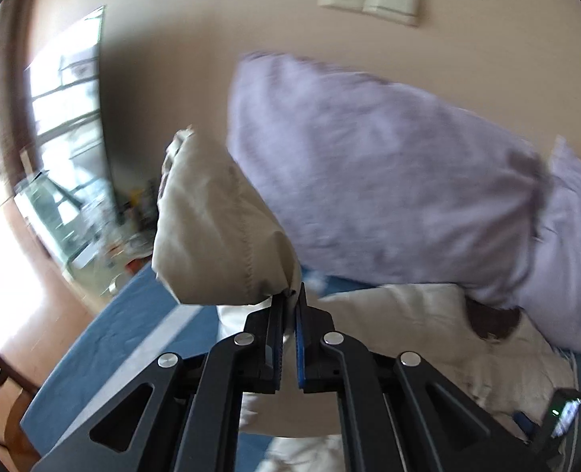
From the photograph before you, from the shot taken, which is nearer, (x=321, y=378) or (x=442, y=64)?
(x=321, y=378)

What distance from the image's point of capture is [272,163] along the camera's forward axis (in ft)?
1.271

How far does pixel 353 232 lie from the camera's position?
371 millimetres

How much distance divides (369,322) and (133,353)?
1.090 ft

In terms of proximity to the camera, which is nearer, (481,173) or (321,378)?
(321,378)

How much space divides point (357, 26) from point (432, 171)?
316 mm

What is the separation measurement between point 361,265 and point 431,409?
1.186 feet

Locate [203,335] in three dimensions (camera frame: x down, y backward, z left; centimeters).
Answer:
(13.3, -29.7, 11.6)

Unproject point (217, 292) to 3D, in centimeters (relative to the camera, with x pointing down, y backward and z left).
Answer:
(2.3, -9.6, 3.0)

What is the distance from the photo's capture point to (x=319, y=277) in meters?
0.417

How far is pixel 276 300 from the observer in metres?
0.105

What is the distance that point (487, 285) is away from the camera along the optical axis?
1.115ft

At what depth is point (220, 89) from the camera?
52.0 centimetres

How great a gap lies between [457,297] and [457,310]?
0.085 ft

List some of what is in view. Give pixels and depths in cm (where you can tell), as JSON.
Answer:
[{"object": "sleeve", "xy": [215, 224]}, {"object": "blue bed", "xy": [104, 340], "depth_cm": 26.0}]

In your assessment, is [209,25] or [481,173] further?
[209,25]

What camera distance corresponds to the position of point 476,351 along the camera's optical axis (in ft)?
1.018

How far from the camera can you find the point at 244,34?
1.344 feet
